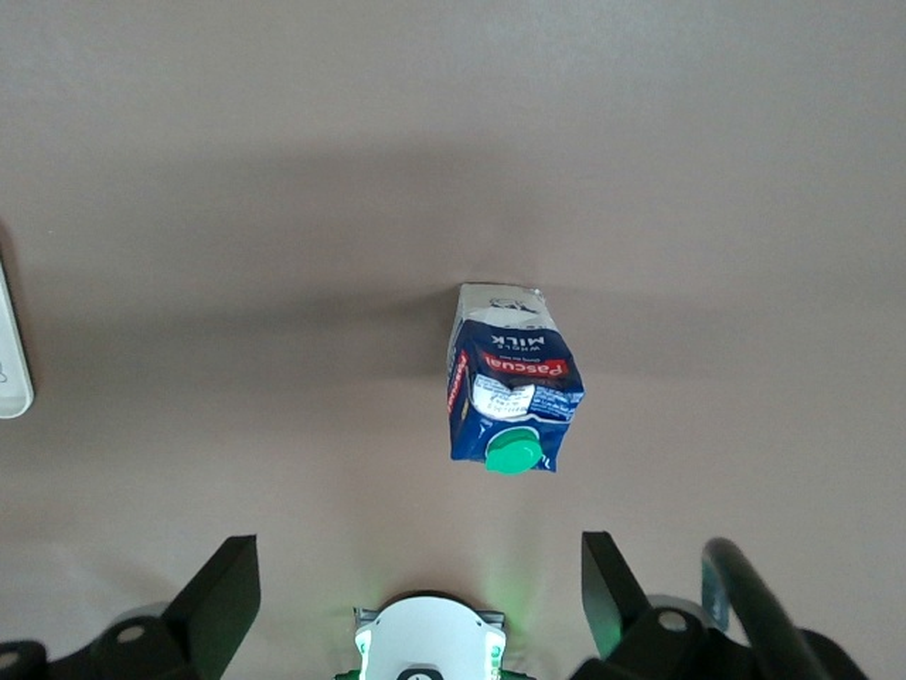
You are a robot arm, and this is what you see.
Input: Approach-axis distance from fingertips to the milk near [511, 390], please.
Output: About 149 millimeters along the axis.
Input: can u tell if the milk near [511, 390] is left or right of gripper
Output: Hmm, right.
